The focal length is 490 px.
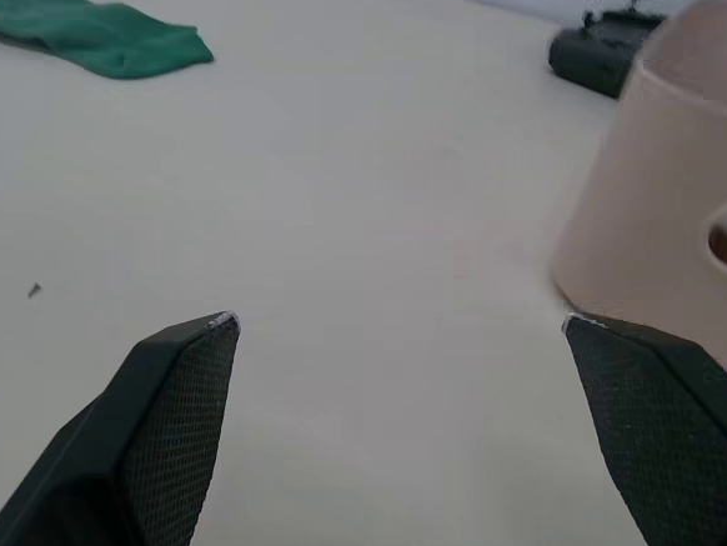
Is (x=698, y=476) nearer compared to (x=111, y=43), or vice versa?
(x=698, y=476)

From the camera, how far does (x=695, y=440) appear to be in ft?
0.208

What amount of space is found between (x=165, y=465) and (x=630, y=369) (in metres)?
0.071

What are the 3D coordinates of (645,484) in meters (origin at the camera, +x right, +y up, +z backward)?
(0.043, -0.032, -0.074)

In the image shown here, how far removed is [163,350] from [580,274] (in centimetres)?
16.0

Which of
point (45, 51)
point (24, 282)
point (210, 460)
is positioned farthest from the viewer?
point (45, 51)

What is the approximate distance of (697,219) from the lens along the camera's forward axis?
0.454ft

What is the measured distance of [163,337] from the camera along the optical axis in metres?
0.078

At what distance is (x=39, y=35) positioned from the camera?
32.9 centimetres

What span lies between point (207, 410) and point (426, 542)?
0.071 m

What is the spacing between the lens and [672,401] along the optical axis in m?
0.068

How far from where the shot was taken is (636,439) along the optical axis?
0.076 meters

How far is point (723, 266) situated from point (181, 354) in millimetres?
147

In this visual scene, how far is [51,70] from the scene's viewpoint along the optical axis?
1.032ft

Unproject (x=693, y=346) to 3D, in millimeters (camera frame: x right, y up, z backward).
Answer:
(50, -11, -73)

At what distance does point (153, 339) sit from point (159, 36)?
36.2cm

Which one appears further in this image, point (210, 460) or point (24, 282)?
point (24, 282)

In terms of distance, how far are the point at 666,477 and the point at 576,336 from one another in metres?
0.033

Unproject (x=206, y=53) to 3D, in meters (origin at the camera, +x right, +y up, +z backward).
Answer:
(-0.113, 0.159, -0.353)

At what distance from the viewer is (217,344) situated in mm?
89

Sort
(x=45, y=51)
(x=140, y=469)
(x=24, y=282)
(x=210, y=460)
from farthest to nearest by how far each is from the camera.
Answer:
1. (x=45, y=51)
2. (x=24, y=282)
3. (x=210, y=460)
4. (x=140, y=469)

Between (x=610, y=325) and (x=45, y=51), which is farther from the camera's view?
(x=45, y=51)

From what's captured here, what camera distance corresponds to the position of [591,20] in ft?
1.413
